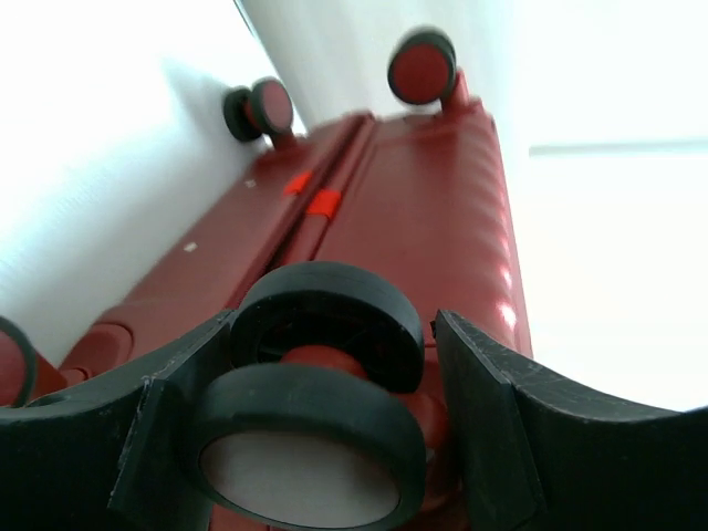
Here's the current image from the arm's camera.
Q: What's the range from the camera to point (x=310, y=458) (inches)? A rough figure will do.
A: The camera is separated from point (x=310, y=458) by 3 inches.
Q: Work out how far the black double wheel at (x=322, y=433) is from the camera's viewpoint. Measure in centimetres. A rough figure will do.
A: In this image, the depth of the black double wheel at (x=322, y=433) is roughly 8 centimetres.
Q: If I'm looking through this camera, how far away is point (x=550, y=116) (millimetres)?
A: Looking through the camera, point (x=550, y=116) is about 599 millimetres away.
